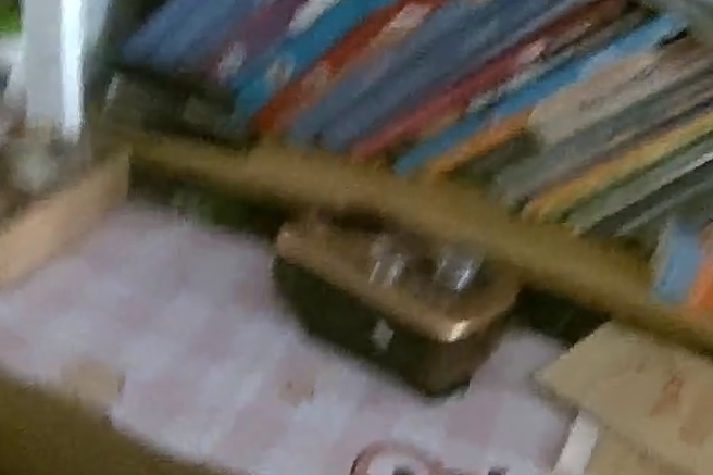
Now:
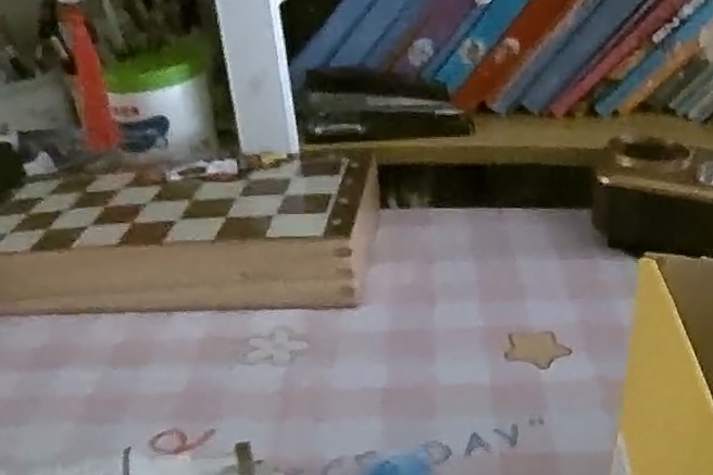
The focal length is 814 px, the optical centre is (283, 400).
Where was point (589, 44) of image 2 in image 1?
[400, 93]
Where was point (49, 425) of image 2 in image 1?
out of view
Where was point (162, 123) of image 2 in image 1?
[6, 71]
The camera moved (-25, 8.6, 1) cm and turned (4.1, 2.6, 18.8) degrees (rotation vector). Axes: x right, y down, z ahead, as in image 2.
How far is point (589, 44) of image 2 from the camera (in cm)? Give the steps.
In image 1: (400, 93)
Lens distortion: too large to triangulate
Estimated depth ≈ 56.2 cm
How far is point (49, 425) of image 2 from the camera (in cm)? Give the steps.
In image 1: out of view, so can't triangulate
Estimated depth ≈ 41.9 cm
